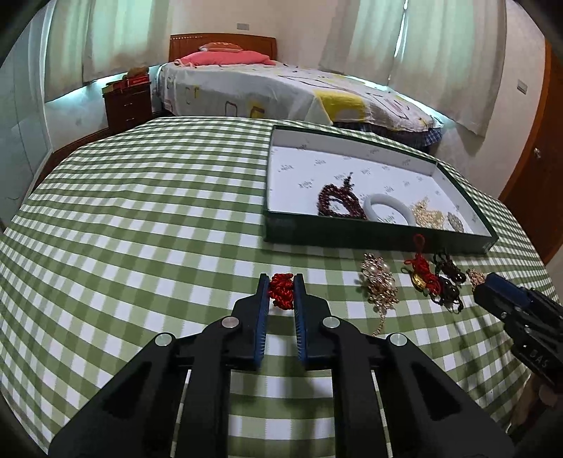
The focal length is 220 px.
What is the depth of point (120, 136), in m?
0.333
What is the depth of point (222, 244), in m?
0.178
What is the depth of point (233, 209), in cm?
21.1
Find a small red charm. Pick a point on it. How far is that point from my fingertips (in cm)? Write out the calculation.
Where the fingertips would meet: at (281, 284), depth ≈ 13.1 cm
Small red charm: at (280, 290), depth ≈ 11.4 cm
Forward = object depth - fingertip depth = 11.4 - 13.1 = -1.7 cm
Right of the fingertips ≈ -0.1 cm
Down from the fingertips ≈ -0.1 cm
Distance = √(forward² + right² + down²) = √((-1.7)² + (-0.1)² + (-0.1)²) = 1.7 cm
